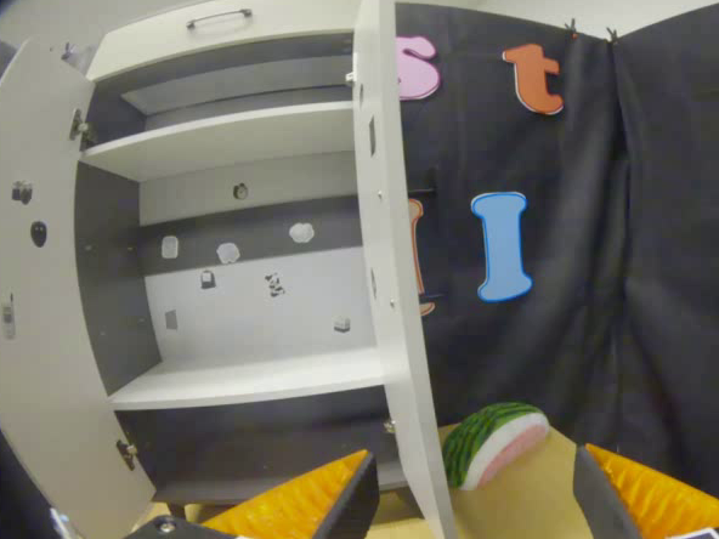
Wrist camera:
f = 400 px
Along the camera's viewing axis, the watermelon slice at pixel (492, 443) is 28.4 in out.
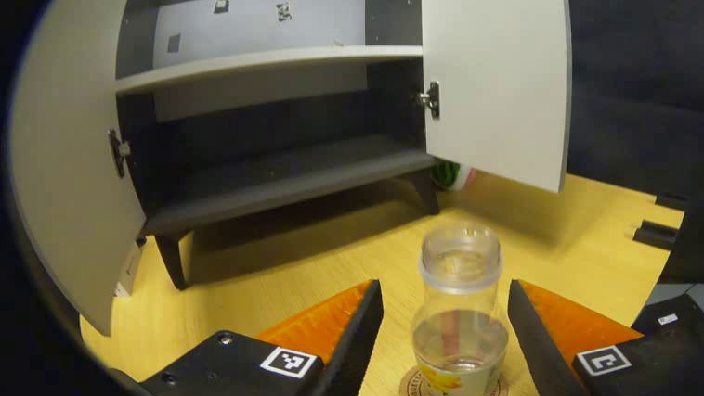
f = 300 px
Along the camera's viewing axis, the light wooden worktop at pixel (297, 267) is 16.8 in out.
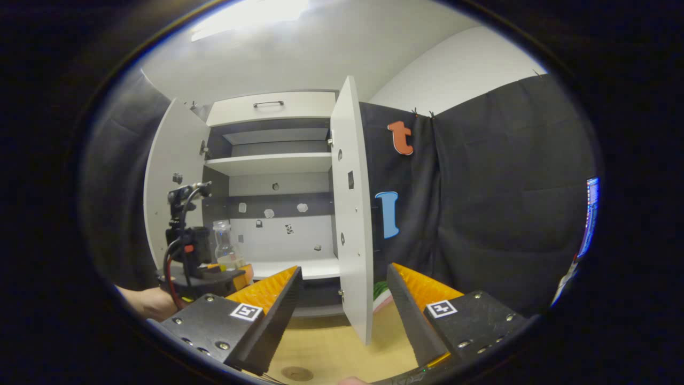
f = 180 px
Along the camera's viewing axis, the surface at (223, 186) is 25.0 in out.
